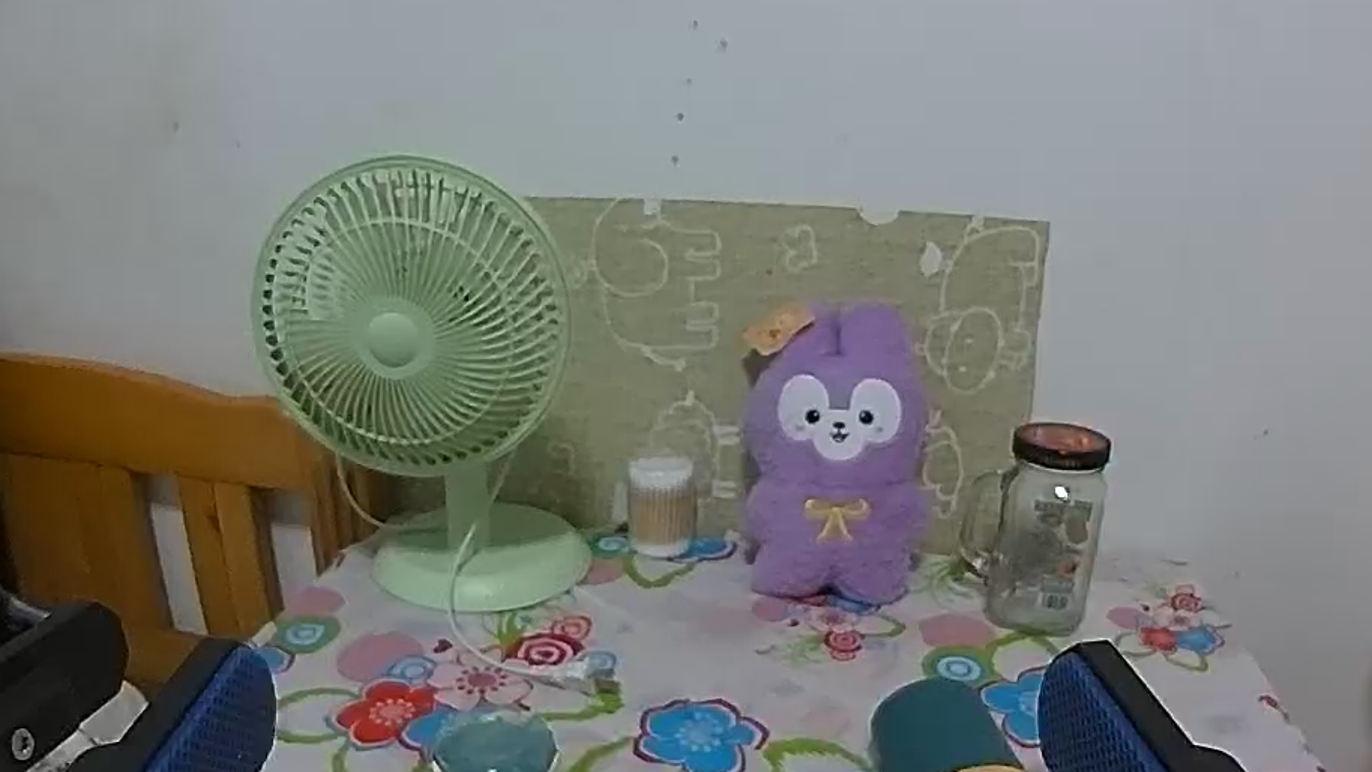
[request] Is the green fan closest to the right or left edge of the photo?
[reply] Left.
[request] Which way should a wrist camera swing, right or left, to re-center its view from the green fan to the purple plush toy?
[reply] Right.
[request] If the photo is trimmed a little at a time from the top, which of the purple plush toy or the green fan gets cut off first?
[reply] The green fan.
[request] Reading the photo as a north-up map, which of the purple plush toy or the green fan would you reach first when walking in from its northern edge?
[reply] The green fan.
